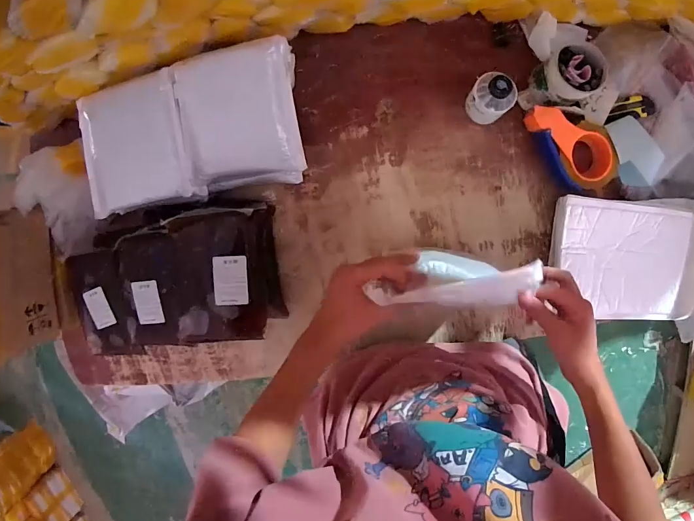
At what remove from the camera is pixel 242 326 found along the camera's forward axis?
0.581 metres

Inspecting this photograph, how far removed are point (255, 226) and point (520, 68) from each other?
0.488 m

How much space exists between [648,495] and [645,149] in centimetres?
50.9

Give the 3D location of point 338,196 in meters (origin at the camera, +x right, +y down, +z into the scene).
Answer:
(-0.015, -0.101, 0.639)

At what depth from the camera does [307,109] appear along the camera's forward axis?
0.623m

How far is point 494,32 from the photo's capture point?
0.562 meters

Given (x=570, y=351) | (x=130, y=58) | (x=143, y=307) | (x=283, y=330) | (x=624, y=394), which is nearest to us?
(x=570, y=351)

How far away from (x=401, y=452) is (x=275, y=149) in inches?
16.91

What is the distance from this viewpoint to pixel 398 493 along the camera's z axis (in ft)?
0.959

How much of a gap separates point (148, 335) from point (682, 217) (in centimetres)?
89.8

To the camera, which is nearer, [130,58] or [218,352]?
[130,58]

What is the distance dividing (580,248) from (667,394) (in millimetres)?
1337

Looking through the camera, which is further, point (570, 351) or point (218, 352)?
point (218, 352)

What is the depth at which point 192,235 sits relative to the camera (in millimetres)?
548

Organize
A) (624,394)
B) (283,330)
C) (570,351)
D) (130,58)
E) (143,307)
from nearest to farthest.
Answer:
(570,351) → (130,58) → (143,307) → (283,330) → (624,394)

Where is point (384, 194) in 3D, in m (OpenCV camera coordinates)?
(0.058, -0.103, 0.629)

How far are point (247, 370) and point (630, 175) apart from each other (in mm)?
749

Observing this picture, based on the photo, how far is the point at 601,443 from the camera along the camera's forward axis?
1.110ft

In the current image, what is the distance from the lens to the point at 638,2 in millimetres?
387

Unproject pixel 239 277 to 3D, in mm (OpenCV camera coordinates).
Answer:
(-151, 23, 552)

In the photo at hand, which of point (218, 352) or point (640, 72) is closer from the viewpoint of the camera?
point (640, 72)

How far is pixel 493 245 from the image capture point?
0.621 m

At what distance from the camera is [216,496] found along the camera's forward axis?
29.7 centimetres
